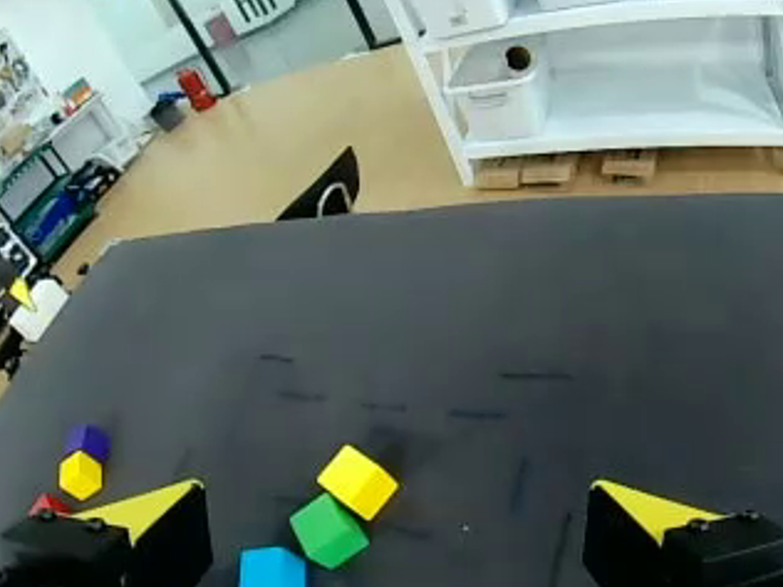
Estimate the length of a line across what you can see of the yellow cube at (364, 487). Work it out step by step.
True size ≈ 4.2 cm
Edge pixels: (330, 461), (385, 504)
Size in the image = √((385 - 330)² + (504 - 461)²) = 70 px
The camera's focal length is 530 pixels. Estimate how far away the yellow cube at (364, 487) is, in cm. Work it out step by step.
Distance from the camera = focal length × true size / size in the image = 530 × 4.2 / 70 = 31.8 cm
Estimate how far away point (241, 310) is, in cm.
50.1
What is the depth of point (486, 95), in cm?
150.7
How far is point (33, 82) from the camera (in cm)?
358.8
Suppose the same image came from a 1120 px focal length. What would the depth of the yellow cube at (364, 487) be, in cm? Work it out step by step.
Distance from the camera = focal length × true size / size in the image = 1120 × 4.2 / 70 = 67.2 cm
